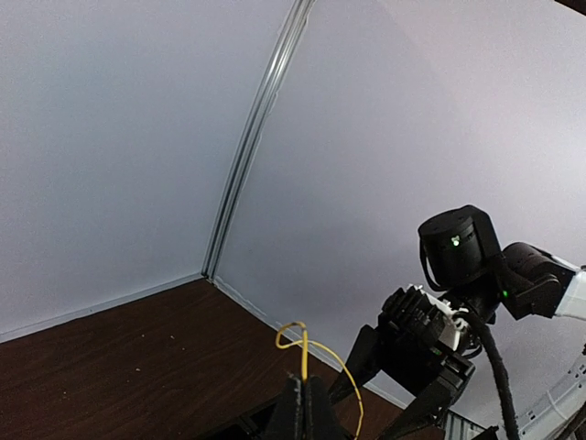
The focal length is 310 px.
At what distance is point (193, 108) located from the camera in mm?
557

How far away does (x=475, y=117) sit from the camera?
1.654 feet

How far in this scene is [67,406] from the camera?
1.007 feet

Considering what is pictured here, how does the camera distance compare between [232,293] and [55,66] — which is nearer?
[55,66]

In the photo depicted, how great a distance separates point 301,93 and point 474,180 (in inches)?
16.67

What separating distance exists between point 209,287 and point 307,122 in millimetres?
467

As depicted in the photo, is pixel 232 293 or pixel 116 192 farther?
pixel 232 293

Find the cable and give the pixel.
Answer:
(304, 342)

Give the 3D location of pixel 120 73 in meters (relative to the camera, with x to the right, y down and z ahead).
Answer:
(-0.285, -0.245, 0.388)

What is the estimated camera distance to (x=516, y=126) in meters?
0.468

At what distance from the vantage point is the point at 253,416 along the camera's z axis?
0.367 m

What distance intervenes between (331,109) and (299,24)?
247mm

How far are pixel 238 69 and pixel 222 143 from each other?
0.571 feet

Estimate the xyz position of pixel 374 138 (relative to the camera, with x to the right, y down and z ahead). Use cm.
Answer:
(15.1, -18.6, 60.4)

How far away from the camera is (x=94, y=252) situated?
0.491m

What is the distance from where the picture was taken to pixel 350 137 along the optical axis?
62.7cm

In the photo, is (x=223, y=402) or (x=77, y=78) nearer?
(x=77, y=78)

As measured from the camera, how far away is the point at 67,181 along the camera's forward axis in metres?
0.390
